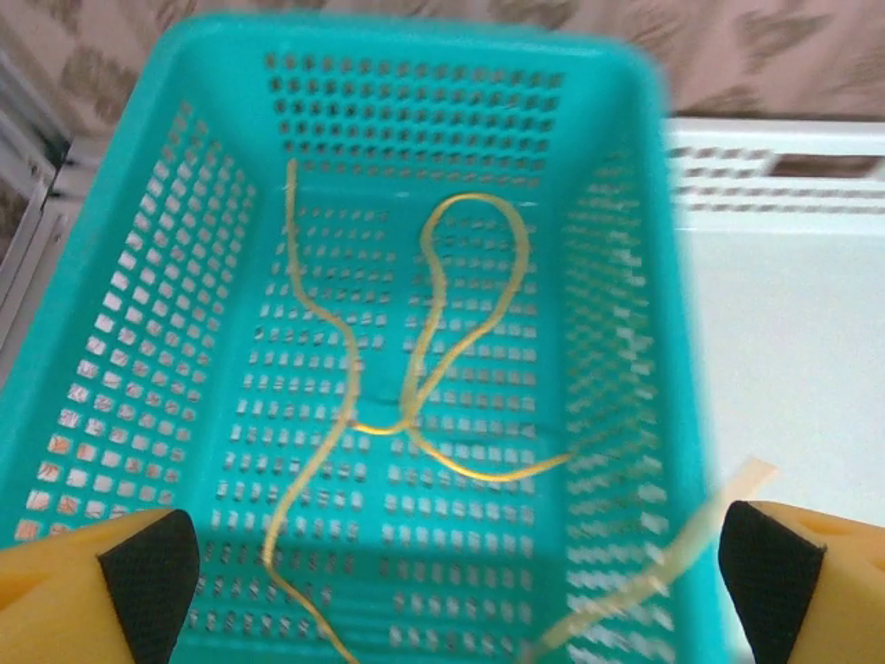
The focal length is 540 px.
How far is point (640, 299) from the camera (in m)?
0.237
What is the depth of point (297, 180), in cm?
36.0
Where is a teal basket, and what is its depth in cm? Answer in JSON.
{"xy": [176, 381], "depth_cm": 27.7}
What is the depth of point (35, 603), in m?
0.062
